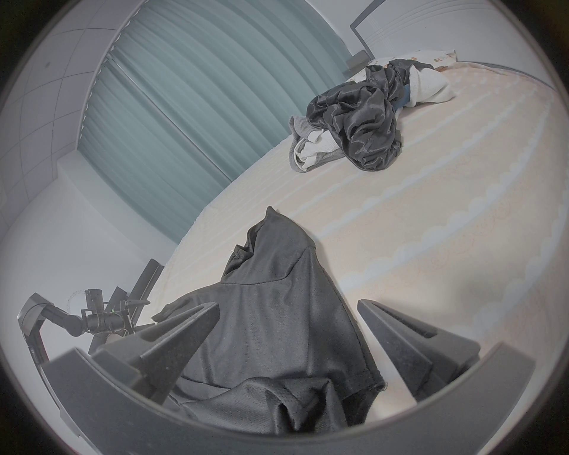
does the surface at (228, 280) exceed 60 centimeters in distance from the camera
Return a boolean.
false

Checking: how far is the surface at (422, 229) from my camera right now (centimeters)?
11.0 centimeters

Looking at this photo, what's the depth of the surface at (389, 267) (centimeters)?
11.4 centimeters

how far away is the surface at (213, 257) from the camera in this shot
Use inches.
15.5 inches

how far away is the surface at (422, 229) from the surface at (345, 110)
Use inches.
9.1 inches

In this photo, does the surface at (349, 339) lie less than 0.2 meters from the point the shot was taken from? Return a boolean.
true

